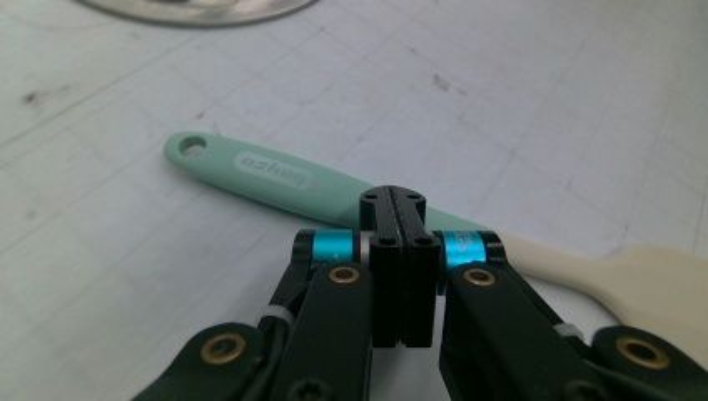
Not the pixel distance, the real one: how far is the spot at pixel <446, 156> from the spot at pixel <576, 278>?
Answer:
5.9 cm.
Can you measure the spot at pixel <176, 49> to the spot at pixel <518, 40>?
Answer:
15.4 cm.
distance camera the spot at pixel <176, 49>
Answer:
13.7 cm.
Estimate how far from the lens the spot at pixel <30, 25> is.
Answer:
13.2 cm.
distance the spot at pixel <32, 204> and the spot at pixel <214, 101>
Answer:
6.1 cm.
